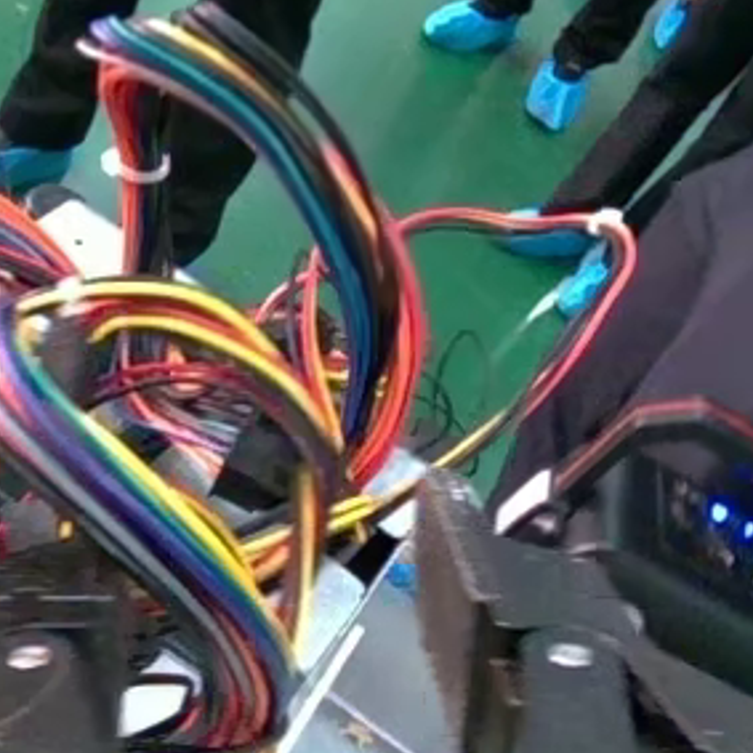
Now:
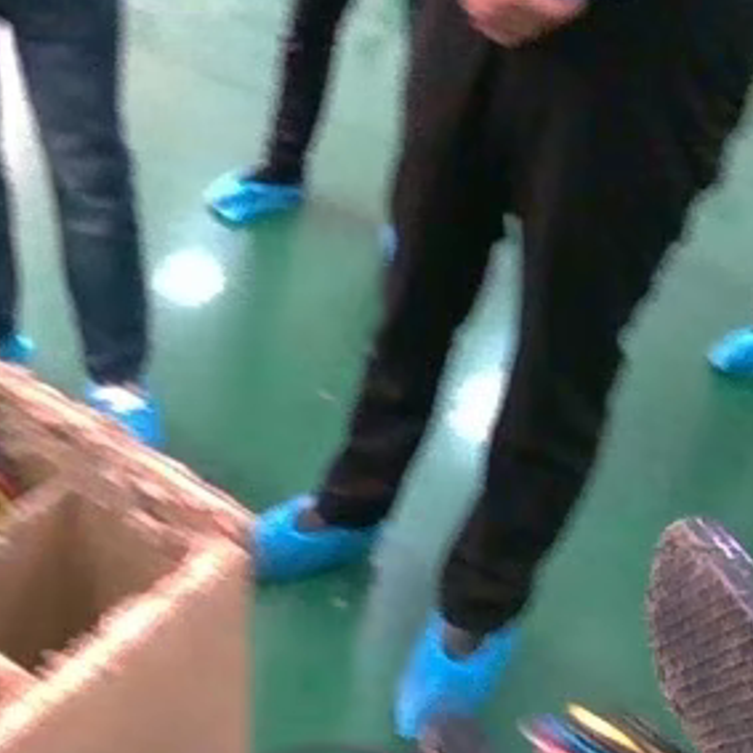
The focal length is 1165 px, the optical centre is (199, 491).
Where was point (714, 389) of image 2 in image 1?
[422, 59]
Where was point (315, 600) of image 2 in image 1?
out of view
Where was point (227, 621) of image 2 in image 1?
out of view
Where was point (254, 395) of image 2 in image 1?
out of view
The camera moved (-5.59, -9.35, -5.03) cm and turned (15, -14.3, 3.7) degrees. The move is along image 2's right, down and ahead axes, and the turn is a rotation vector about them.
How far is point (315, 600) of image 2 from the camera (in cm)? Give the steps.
In image 1: out of view, so can't triangulate
Depth ≈ 176.2 cm
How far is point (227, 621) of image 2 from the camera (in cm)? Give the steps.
In image 1: out of view, so can't triangulate
Depth ≈ 43.1 cm
